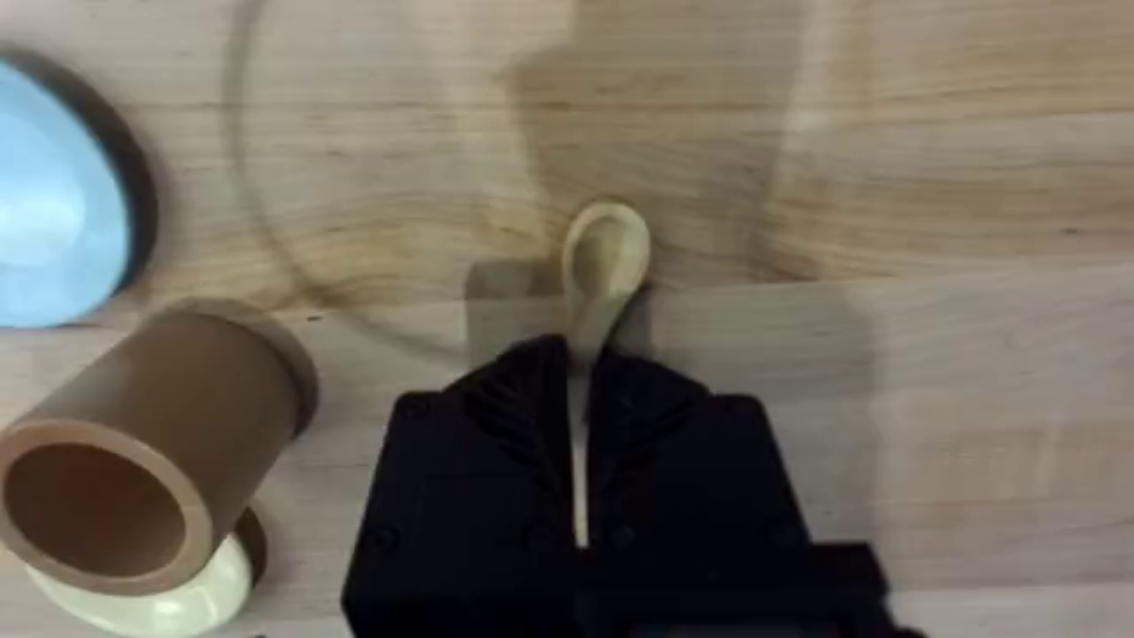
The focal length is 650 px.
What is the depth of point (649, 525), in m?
0.118
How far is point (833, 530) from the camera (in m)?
0.241
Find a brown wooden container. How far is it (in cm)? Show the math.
Position in the image: (139, 454)
Endpoints: (83, 371), (217, 545)
Size in the image = √((217 − 83)² + (545 − 371)²) = 220 px
Real size ≈ 5.7 cm
Distance = focal length × real size ÷ size in the image = 650 × 5.7 ÷ 220 = 16.8 cm
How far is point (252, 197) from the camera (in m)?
0.185
